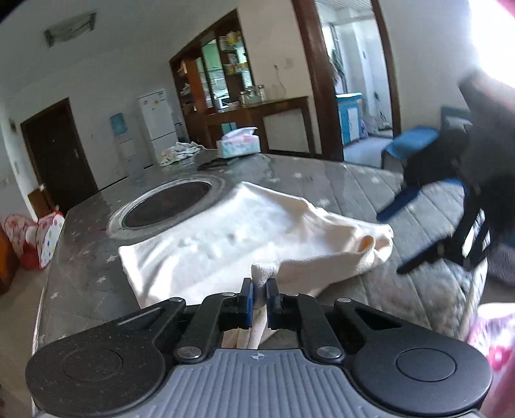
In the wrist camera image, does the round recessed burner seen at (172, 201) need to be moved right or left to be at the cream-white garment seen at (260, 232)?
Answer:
right
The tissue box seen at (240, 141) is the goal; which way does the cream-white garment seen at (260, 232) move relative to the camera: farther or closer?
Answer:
farther
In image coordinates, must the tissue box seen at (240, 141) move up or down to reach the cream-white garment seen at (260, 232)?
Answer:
down
